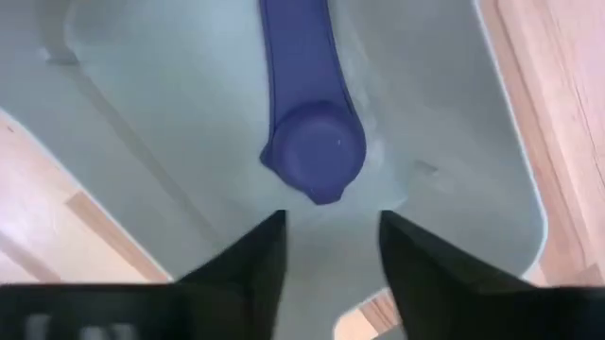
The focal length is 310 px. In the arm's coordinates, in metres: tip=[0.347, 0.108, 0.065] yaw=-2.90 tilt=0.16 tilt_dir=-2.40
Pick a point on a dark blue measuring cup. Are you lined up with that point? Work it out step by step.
Dark blue measuring cup: pixel (314, 155)
Going straight down, the gripper lands at: (312, 179)
Error right in the image: about 0.001 m
Error up in the image: about 0.013 m
Image right, in the arm's axes = (cos(yaw), sin(yaw)) = (cos(-2.90), sin(-2.90)) = (-0.971, -0.239)
Image up, in the arm's axes = (-sin(yaw), cos(yaw)) = (0.239, -0.971)
Move = error right * image right + error up * image up = 0.001 * (-0.971, -0.239) + 0.013 * (0.239, -0.971) = (0.002, -0.013) m
Goal = tip + move = (0.347, 0.108) + (0.002, -0.013) = (0.349, 0.095) m
Length of the move = sqrt(0.002^2 + (-0.013)^2) = 0.013 m
Lined up (within 0.02 m)? 0.013 < 0.02, so yes
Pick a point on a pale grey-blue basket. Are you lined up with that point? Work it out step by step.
Pale grey-blue basket: pixel (170, 112)
Going straight down, the gripper lands at: (312, 179)
Error right in the image: about -0.071 m
Error up in the image: about 0.034 m
Image right, in the arm's axes = (cos(yaw), sin(yaw)) = (cos(-2.90), sin(-2.90)) = (-0.971, -0.239)
Image up, in the arm's axes = (-sin(yaw), cos(yaw)) = (0.239, -0.971)
Move = error right * image right + error up * image up = -0.071 * (-0.971, -0.239) + 0.034 * (0.239, -0.971) = (0.077, -0.016) m
Goal = tip + move = (0.347, 0.108) + (0.077, -0.016) = (0.424, 0.092) m
Length of the move = sqrt(0.077^2 + (-0.016)^2) = 0.079 m
Lined up (within 0.02 m)? 0.079 >= 0.02, so no
